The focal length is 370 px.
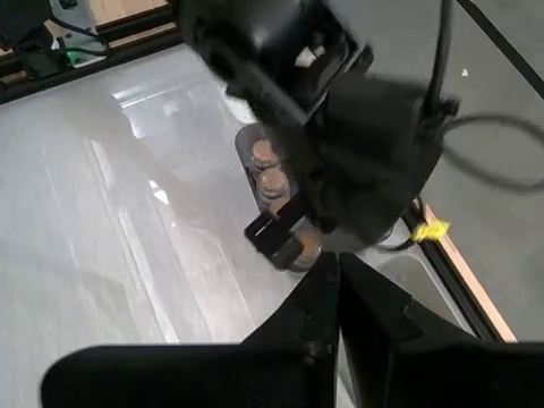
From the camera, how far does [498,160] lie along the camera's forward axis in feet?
4.75

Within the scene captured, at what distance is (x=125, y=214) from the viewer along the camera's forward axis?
1.715 feet

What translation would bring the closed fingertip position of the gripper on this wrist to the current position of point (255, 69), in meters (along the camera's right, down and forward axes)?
(-0.030, -0.098, 0.109)

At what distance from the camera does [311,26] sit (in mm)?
236

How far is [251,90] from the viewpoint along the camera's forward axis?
225mm

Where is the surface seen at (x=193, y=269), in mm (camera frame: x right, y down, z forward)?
(-101, 85, 490)

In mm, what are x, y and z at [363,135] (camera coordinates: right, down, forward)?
(58, -43, 227)

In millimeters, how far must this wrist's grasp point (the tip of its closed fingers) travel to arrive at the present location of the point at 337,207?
206

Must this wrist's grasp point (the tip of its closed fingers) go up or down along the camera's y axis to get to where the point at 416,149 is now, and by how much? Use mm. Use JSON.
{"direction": "up", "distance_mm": 54}

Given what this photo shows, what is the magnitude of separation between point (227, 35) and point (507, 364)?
215 mm

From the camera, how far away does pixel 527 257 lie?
1293 mm

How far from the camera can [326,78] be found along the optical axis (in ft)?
0.78

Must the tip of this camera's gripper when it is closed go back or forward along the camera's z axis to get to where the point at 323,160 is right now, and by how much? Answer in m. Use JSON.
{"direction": "forward", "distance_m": 0.164}

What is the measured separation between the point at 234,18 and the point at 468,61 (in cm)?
180.7

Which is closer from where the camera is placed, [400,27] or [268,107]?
[268,107]

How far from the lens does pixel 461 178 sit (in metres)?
1.43

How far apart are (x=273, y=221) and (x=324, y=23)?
7.04 inches

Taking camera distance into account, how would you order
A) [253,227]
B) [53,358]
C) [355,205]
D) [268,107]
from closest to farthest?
1. [268,107]
2. [355,205]
3. [253,227]
4. [53,358]

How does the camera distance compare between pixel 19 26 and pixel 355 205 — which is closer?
pixel 355 205

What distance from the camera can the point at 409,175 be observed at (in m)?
0.24

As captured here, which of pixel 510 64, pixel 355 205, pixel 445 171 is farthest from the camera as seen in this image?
pixel 510 64

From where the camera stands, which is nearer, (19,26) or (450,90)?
(19,26)

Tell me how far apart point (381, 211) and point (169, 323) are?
1.021 feet

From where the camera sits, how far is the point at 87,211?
526mm

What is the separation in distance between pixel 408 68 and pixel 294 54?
1.61 metres

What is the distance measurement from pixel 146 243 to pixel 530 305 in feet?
4.44

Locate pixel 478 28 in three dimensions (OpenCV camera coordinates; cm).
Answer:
(102.0, -86.6, 171.7)
